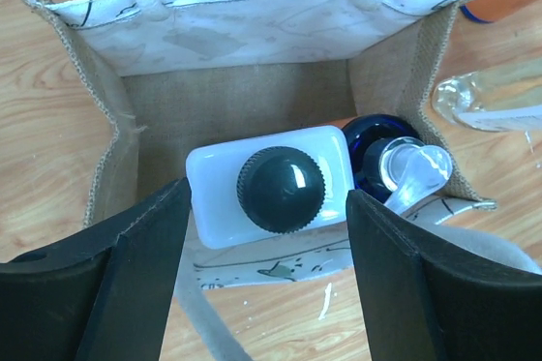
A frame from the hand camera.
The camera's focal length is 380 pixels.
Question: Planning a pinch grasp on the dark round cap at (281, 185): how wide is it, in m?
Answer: Approximately 0.035 metres.

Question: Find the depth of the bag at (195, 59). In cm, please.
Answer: Its depth is about 28.9 centimetres.

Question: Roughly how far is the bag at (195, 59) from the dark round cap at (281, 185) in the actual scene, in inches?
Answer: Looks like 6.8 inches.

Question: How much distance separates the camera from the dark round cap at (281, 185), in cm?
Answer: That's 15.0 centimetres.

